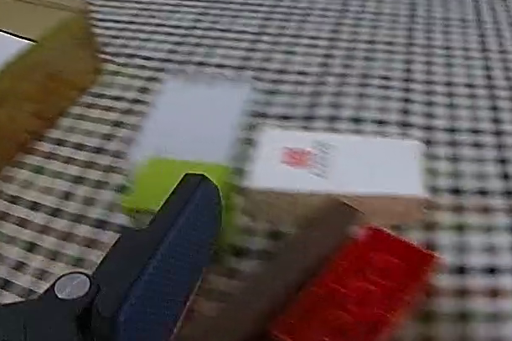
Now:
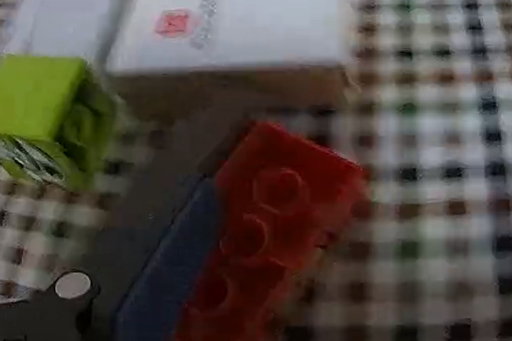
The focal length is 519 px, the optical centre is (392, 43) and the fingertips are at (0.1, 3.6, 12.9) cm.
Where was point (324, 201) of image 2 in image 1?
[411, 279]
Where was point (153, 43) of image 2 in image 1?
[281, 169]
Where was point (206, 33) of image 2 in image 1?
[323, 167]
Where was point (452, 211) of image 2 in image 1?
[492, 294]
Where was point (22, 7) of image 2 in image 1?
[149, 118]
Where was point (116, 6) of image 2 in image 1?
[238, 134]
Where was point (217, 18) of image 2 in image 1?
[330, 157]
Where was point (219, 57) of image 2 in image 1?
[336, 185]
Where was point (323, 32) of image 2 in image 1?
[409, 174]
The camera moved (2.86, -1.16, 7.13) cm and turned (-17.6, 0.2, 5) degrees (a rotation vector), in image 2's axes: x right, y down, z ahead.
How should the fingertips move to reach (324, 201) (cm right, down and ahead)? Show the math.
Match in image 1: (411, 279)
Lens distortion: too large to triangulate
Depth ≈ 12.3 cm
Right of the camera ≈ -1.7 cm
Down from the camera ≈ 3.9 cm
Offset = (right, down, depth) - fingertips = (-1.7, 3.9, 12.3) - (0.1, 3.6, 12.9) = (-1.8, 0.3, -0.6) cm
Between the fingers? yes
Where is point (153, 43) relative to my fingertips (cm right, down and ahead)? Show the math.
Match in image 1: (281, 169)
Lens distortion: too large to triangulate
Depth ≈ 14.8 cm
Right of the camera ≈ -7.3 cm
Down from the camera ≈ 0.0 cm
Offset = (right, down, depth) - fingertips = (-7.3, 0.0, 14.8) - (0.1, 3.6, 12.9) = (-7.4, -3.6, 1.9) cm
Between the fingers? no
